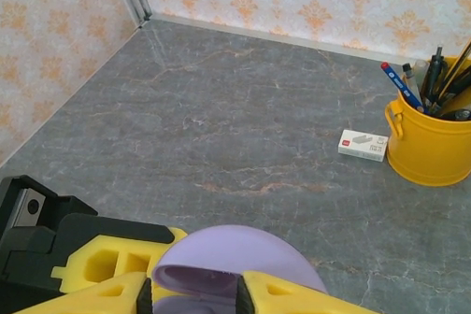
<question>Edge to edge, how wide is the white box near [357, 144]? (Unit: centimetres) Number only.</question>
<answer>3.4</answer>
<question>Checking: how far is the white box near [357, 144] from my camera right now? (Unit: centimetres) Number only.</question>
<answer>46.6</answer>
